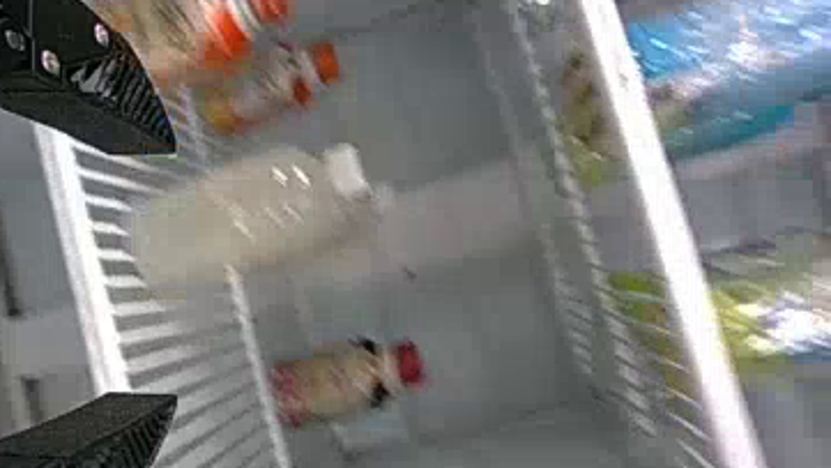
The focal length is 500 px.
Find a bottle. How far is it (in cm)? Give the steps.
Position in the image: (279, 86)
Edge pixels: (212, 127), (332, 49)
Apparent size = √((332 - 212)² + (127 - 49)²) = 143 px
Physical size ≈ 13.0 cm
Distance = focal length × physical size / apparent size = 500 × 13.0 / 143 = 45.5 cm
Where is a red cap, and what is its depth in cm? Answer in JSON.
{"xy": [406, 349], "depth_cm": 41.8}
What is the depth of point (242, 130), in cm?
47.5
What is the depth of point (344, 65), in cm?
58.7
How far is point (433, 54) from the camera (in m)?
0.563
